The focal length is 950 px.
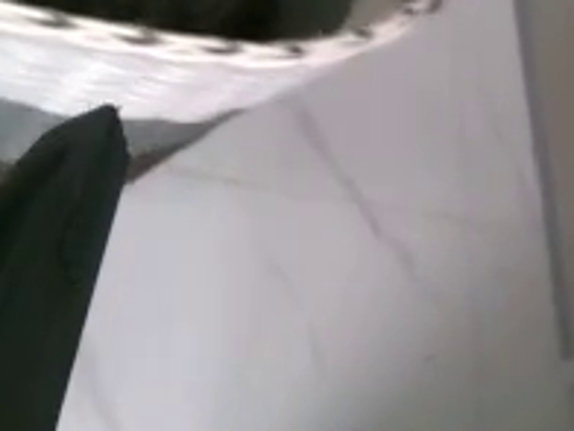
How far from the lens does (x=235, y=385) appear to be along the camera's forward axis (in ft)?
3.141

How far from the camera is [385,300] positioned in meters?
1.084

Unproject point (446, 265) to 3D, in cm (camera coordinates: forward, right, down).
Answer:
(114.9, 19.6, 5.9)

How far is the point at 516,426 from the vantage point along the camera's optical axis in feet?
3.799

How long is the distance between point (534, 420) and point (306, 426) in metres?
0.345

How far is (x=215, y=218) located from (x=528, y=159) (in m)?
0.503

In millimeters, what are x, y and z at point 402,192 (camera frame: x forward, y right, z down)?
(1133, 141, -30)

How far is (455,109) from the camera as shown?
1219 mm

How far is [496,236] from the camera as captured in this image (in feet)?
3.962

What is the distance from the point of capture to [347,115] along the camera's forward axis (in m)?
1.110

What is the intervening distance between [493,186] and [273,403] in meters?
0.439

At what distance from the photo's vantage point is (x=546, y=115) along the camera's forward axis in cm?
126.4

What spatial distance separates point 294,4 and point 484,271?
0.498 m

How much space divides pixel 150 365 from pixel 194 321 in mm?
62

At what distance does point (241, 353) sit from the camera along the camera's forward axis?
96.6cm

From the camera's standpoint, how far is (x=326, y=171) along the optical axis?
107.3 centimetres

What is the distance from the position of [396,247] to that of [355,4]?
18.25 inches

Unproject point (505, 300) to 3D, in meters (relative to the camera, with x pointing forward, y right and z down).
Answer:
(1.193, 0.279, 0.107)
